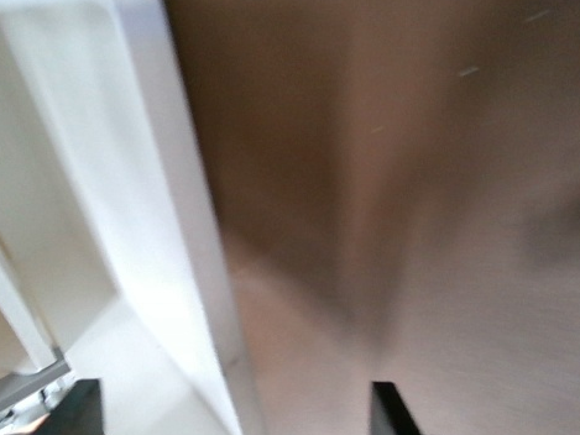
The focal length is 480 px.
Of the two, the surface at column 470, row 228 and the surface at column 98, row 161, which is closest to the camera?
the surface at column 470, row 228
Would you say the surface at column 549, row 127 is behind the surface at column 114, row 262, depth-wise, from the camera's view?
no
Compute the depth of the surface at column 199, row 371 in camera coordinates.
29.6 cm
